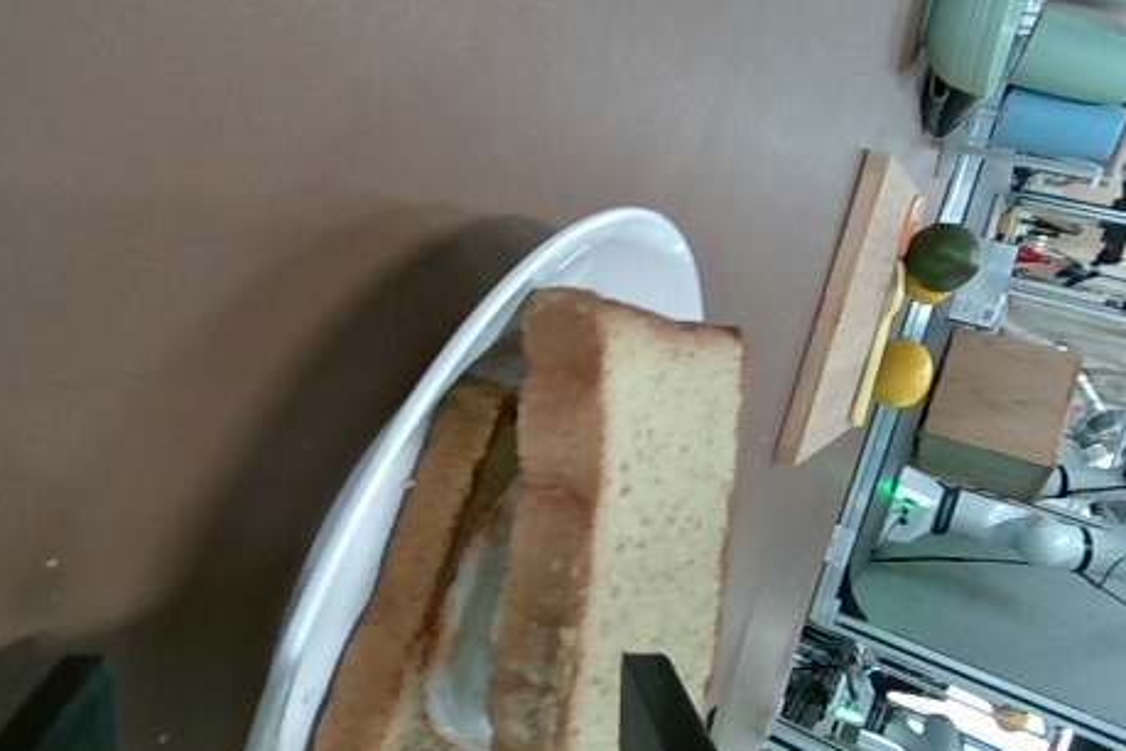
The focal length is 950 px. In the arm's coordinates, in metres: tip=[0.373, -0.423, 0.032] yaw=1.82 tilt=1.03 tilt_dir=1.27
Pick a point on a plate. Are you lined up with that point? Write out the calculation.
Plate: pixel (629, 256)
Spot straight below the gripper: (212, 588)
Error right in the picture ≈ 0.128 m
Error up in the picture ≈ 0.023 m
Picture right, in the arm's axes = (cos(yaw), sin(yaw)) = (cos(1.82), sin(1.82)) = (-0.247, 0.969)
Picture up, in the arm's axes = (-sin(yaw), cos(yaw)) = (-0.969, -0.247)
Move = error right · picture right + error up · picture up = 0.128 · (-0.247, 0.969) + 0.023 · (-0.969, -0.247) = (-0.054, 0.118) m
New position = tip + move = (0.373, -0.423) + (-0.054, 0.118) = (0.319, -0.305) m
Length of the move = √((-0.054)² + 0.118²) = 0.130 m
Lined up (within 0.02 m)? 0.130 ≥ 0.02, so no
